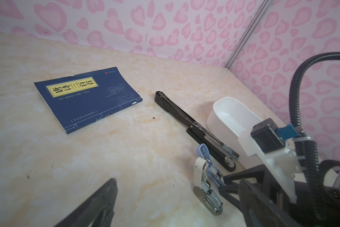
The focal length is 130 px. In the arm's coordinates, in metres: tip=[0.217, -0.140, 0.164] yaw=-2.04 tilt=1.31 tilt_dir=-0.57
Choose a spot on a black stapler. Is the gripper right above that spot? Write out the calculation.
Black stapler: pixel (196, 127)
Going straight down, the gripper lands at: (138, 225)
Error right in the image: about 0.108 m
Error up in the image: about 0.190 m
Image right, in the arm's axes = (cos(yaw), sin(yaw)) = (cos(-2.04), sin(-2.04)) = (-0.452, -0.892)
Image up, in the arm's axes = (-sin(yaw), cos(yaw)) = (0.892, -0.452)
Move = error right * image right + error up * image up = 0.108 * (-0.452, -0.892) + 0.190 * (0.892, -0.452) = (0.121, -0.182) m
New position = tip + move = (0.217, -0.140) + (0.121, -0.182) = (0.338, -0.322) m
Length of the move = sqrt(0.121^2 + (-0.182)^2) = 0.219 m
Lined up (within 0.02 m)? 0.219 >= 0.02, so no
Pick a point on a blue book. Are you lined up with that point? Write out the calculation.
Blue book: pixel (88, 98)
Going straight down, the gripper lands at: (138, 225)
Error right in the image: about -0.162 m
Error up in the image: about 0.207 m
Image right, in the arm's axes = (cos(yaw), sin(yaw)) = (cos(-2.04), sin(-2.04)) = (-0.452, -0.892)
Image up, in the arm's axes = (-sin(yaw), cos(yaw)) = (0.892, -0.452)
Move = error right * image right + error up * image up = -0.162 * (-0.452, -0.892) + 0.207 * (0.892, -0.452) = (0.258, 0.051) m
New position = tip + move = (0.217, -0.140) + (0.258, 0.051) = (0.475, -0.089) m
Length of the move = sqrt(0.258^2 + 0.051^2) = 0.263 m
Lined up (within 0.02 m)? 0.263 >= 0.02, so no
